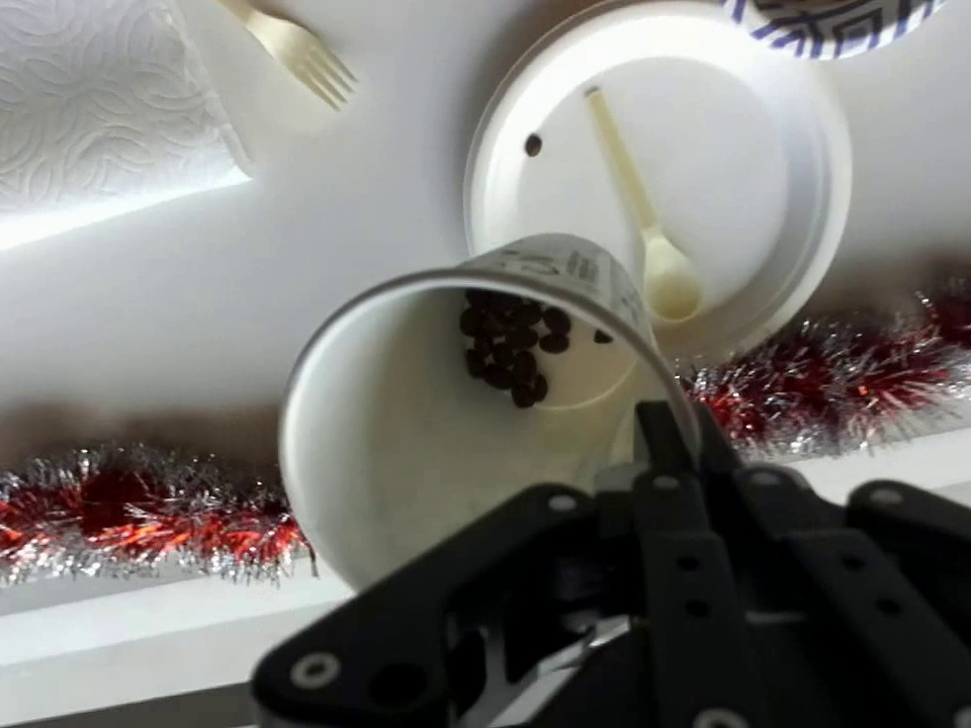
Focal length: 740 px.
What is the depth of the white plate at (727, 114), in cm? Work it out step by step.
Real size: about 21.9 cm
Edges: (504, 81), (833, 253)
Size in the image = sqrt((833 - 504)^2 + (253 - 81)^2) = 371 px
Depth = focal length * real size / size in the image = 740 * 21.9 / 371 = 43.7 cm
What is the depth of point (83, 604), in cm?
55.2
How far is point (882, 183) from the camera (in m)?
0.448
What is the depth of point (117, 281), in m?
0.460
